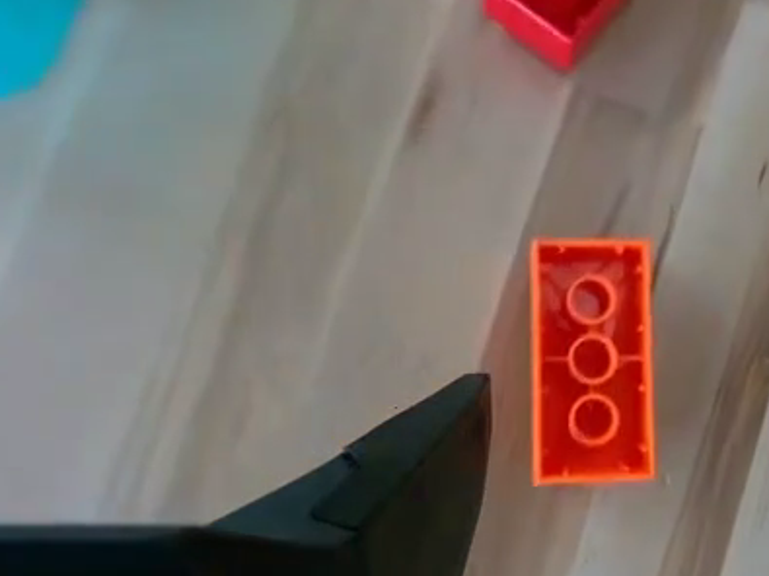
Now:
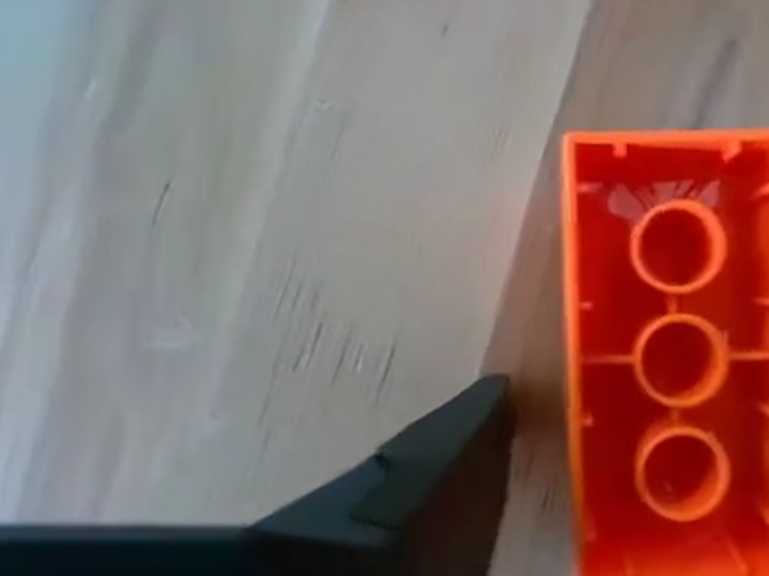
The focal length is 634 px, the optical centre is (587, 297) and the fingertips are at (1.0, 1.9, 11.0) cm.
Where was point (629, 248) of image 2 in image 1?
[566, 299]
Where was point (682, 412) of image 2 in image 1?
[594, 386]
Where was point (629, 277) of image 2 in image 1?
[566, 311]
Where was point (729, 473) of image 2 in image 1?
[618, 420]
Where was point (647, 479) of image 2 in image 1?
[575, 423]
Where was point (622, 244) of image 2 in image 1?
[562, 297]
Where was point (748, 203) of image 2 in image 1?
[630, 276]
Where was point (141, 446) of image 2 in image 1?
[265, 405]
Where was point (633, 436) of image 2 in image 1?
[568, 399]
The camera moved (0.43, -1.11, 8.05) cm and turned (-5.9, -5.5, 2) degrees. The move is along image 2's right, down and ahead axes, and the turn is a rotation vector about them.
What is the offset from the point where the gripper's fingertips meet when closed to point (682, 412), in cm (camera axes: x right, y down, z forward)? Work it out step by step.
Match in image 1: (594, 386)
Lens distortion: small
With the camera's turn undone = (594, 386) rotated by (5.9, 5.5, -2) degrees = (657, 319)
Disparity in y = 319 - 412 = -93 px
Pixels from centre = 319 - 297 = 22 px
Depth = (focal length * move down - pixels from centre * move ahead) / disparity = (634 * (-1.11) - 22 * 8.05) / (-93) = (-703.74 - 177.1) / (-93) = -880.84 / (-93) = 9.5 cm
Right of the camera = (x - centre x) * depth / focal length = (682 - 587) * 9.5 / 634 = 1.4 cm
Down from the camera = (y - centre y) * depth / focal length = (412 - 297) * 9.5 / 634 = 1.7 cm
From the fingertips = (right, down, depth) - fingertips = (1.4, 1.7, 9.5) - (1.0, 1.9, 11.0) = (0.4, -0.2, -1.5) cm
Between the fingers? yes
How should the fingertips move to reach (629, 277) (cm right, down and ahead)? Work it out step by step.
Match in image 1: (566, 311)
Lens distortion: small
With the camera's turn undone = (566, 311) rotated by (5.9, 5.5, -2) degrees = (626, 245)
Disparity in y = 245 - 277 = -32 px
Pixels from centre = 245 - 297 = -52 px
Depth = (focal length * move down - pixels from centre * move ahead) / disparity = (634 * (-1.11) - (-52) * 8.05) / (-32) = (-703.74 - (-418.6)) / (-32) = -285.14 / (-32) = 8.9 cm
Right of the camera = (x - centre x) * depth / focal length = (629 - 587) * 8.9 / 634 = 0.6 cm
Down from the camera = (y - centre y) * depth / focal length = (277 - 297) * 8.9 / 634 = -0.3 cm
From the fingertips = (right, down, depth) - fingertips = (0.6, -0.3, 8.9) - (1.0, 1.9, 11.0) = (-0.4, -2.2, -2.1) cm
Between the fingers? no
